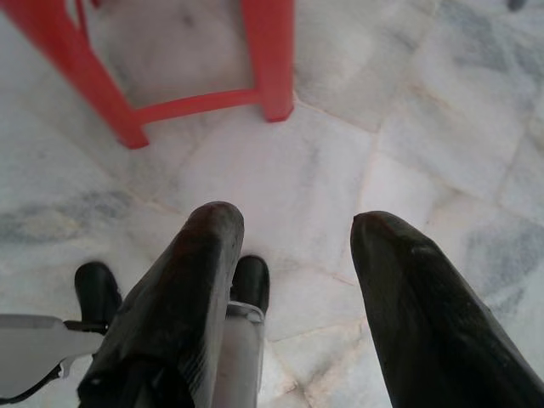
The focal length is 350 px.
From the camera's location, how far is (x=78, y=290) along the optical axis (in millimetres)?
613

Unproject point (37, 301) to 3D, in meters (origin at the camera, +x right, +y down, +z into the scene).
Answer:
(-0.428, 0.186, 0.629)

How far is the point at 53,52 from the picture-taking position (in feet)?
1.142

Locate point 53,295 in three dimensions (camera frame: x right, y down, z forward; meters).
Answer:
(-0.401, 0.175, 0.631)

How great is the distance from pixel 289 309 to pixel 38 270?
47.2cm

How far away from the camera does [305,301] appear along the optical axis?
643 millimetres

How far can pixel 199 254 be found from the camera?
0.224 feet

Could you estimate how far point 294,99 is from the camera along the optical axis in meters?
0.667

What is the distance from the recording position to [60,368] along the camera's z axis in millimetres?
394

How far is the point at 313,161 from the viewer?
0.661 m

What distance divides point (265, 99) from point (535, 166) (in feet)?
1.886

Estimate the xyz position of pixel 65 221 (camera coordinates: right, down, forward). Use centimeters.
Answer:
(-38.1, 3.8, 63.6)

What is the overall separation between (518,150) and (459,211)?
0.182 meters

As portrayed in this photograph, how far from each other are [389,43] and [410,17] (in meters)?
0.073

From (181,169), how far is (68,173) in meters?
0.211

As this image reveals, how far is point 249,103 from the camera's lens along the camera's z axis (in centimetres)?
55.6

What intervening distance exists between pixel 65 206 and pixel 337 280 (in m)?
0.531

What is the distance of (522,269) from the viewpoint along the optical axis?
67.3 cm
